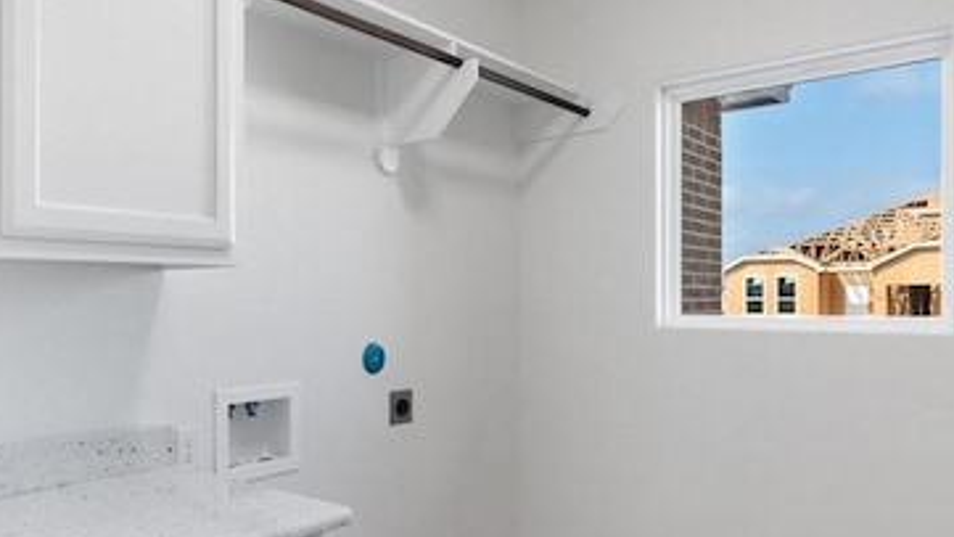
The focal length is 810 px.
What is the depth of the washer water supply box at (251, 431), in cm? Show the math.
Opposite edges: (255, 386), (255, 479)
Actual size ≈ 25.3 cm
Apparent size = 479 - 386 = 93 px
Distance from the camera = focal length * actual size / apparent size = 810 * 25.3 / 93 = 220.4 cm
